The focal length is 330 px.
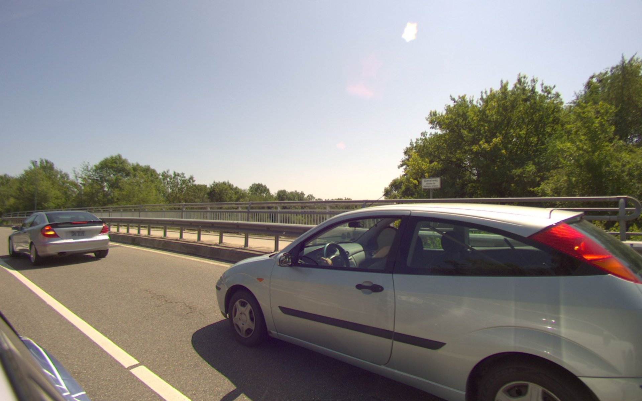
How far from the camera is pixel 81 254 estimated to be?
8.04 meters

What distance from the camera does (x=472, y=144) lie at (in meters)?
20.4

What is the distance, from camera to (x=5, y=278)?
7132 mm

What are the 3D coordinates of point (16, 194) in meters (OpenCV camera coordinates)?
(-45.72, -0.63, 50.87)

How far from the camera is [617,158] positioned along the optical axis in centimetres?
1362

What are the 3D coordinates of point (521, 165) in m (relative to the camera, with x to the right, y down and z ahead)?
(11.82, -1.88, 19.23)

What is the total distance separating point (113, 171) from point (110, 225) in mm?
44618

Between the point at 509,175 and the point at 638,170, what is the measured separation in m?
6.51

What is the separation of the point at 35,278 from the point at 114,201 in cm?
4357

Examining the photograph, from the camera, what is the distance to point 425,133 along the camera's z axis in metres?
24.3

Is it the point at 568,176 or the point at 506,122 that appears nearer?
the point at 568,176

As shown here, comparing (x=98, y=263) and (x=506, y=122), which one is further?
(x=506, y=122)

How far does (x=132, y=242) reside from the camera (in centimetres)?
1327

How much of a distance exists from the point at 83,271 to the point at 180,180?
182 feet

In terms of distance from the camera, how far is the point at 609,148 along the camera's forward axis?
546 inches

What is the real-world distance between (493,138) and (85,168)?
5025cm

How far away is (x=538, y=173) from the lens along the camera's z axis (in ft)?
59.5

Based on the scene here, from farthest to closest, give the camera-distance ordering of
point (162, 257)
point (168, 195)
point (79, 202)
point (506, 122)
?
point (168, 195) > point (79, 202) > point (506, 122) > point (162, 257)

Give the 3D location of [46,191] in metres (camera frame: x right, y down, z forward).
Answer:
(-34.08, -0.91, 42.27)

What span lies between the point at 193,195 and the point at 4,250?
153 feet

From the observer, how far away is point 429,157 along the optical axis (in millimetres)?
24398

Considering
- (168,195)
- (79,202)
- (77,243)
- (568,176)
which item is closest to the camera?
(77,243)

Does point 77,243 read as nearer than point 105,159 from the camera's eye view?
Yes
